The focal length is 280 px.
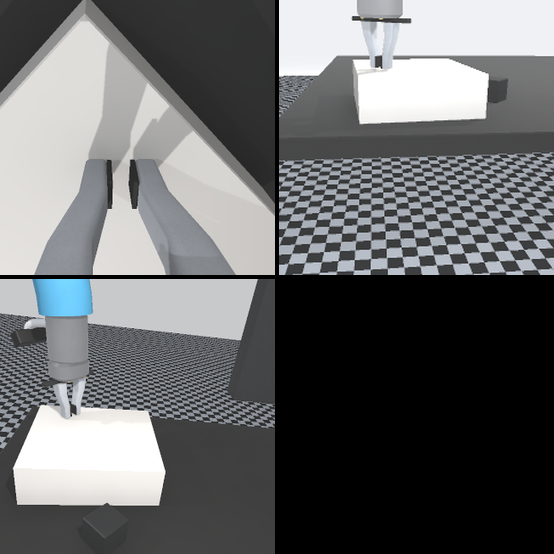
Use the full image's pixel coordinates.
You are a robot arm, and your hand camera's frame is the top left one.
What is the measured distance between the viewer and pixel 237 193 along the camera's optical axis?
0.157 meters

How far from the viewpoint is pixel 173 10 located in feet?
0.543

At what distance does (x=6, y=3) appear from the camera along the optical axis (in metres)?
0.148

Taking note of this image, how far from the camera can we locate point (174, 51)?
0.179m

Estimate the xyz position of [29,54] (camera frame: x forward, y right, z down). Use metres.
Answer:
(0.165, -0.066, -0.051)

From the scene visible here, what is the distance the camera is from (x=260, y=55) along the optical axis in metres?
0.189

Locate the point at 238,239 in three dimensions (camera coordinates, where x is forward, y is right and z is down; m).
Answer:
(0.178, 0.059, 0.061)

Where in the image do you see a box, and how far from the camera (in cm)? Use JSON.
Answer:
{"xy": [41, 169], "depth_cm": 13.1}

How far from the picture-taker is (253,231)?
17.6 cm

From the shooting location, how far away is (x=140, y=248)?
0.172 m

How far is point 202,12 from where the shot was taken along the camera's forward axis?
169 mm
